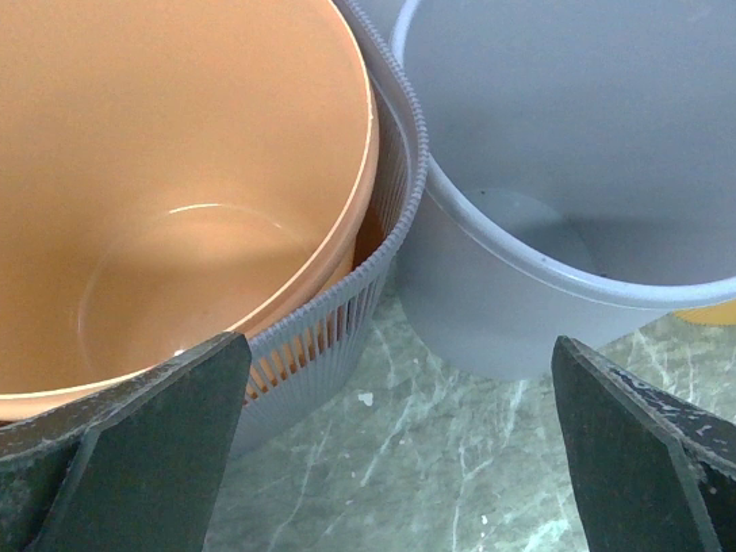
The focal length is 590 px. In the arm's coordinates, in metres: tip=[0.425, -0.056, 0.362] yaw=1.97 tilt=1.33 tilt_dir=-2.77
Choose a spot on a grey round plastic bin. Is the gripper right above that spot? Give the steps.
Grey round plastic bin: pixel (616, 80)
Where the gripper would land: (363, 486)
Gap right in the image ≈ 0.165 m
Gap up in the image ≈ 0.263 m
Image right, in the arm's axes = (cos(yaw), sin(yaw)) = (cos(1.97), sin(1.97)) = (-0.389, 0.921)
Image up, in the arm's axes = (-sin(yaw), cos(yaw)) = (-0.921, -0.389)
Move = gap right × image right + gap up × image up = 0.165 × (-0.389, 0.921) + 0.263 × (-0.921, -0.389) = (-0.306, 0.050) m
Goal = tip + move = (0.425, -0.056) + (-0.306, 0.050) = (0.119, -0.006) m
Distance to move = √((-0.306)² + 0.050²) = 0.310 m
Lined up (within 0.02 m)? 0.310 ≥ 0.02, so no
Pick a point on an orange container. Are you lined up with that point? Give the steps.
Orange container: pixel (114, 148)
Where the gripper would land: (363, 486)
Gap right in the image ≈ -0.184 m
Gap up in the image ≈ 0.200 m
Image right, in the arm's axes = (cos(yaw), sin(yaw)) = (cos(1.97), sin(1.97)) = (-0.389, 0.921)
Image up, in the arm's axes = (-sin(yaw), cos(yaw)) = (-0.921, -0.389)
Move = gap right × image right + gap up × image up = -0.184 × (-0.389, 0.921) + 0.200 × (-0.921, -0.389) = (-0.113, -0.247) m
Goal = tip + move = (0.425, -0.056) + (-0.113, -0.247) = (0.312, -0.303) m
Distance to move = √((-0.113)² + (-0.247)²) = 0.272 m
Lined up (within 0.02 m)? 0.272 ≥ 0.02, so no
